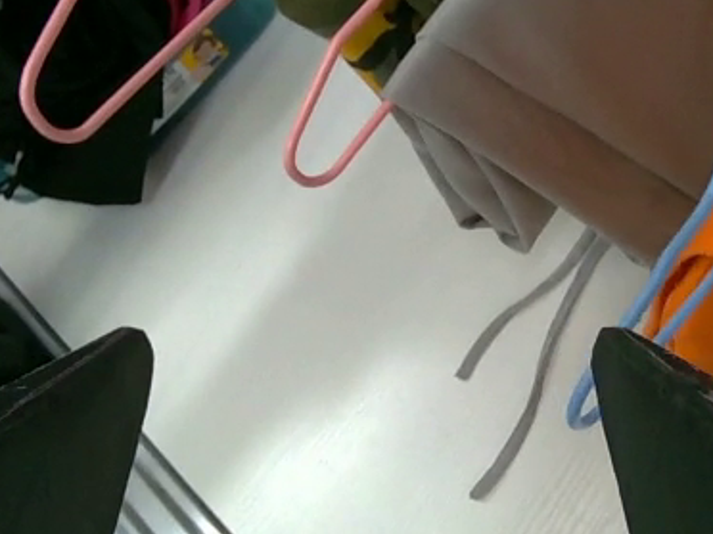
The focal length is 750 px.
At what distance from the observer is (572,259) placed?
0.526m

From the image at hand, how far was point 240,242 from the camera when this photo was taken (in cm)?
66.5

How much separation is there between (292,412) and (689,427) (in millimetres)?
500

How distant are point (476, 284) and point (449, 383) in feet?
0.248

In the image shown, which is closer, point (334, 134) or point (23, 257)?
point (334, 134)

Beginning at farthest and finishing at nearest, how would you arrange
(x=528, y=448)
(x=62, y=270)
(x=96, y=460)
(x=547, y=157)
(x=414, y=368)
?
(x=62, y=270), (x=414, y=368), (x=528, y=448), (x=547, y=157), (x=96, y=460)

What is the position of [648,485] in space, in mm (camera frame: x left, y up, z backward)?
(-47, -35, -120)

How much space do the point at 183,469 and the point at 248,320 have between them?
0.130 metres

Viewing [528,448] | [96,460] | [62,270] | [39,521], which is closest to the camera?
[39,521]

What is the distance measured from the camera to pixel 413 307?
1.871 feet

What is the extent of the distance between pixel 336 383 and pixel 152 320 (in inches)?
7.88

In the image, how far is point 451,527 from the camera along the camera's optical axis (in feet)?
1.650

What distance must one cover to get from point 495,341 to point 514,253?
0.220 ft

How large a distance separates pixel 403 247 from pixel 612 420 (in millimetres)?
455

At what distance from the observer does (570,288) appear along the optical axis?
1.705ft

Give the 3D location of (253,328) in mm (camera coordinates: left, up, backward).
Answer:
(84, -50, -628)

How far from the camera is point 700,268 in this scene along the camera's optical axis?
8.86 inches

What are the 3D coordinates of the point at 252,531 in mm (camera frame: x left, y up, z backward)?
(77, -196, -568)

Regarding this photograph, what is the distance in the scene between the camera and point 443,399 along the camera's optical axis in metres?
0.535

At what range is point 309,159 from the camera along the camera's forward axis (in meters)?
0.662

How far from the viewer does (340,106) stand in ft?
2.191

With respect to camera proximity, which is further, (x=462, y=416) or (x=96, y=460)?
(x=462, y=416)

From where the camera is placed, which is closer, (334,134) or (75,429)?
(75,429)
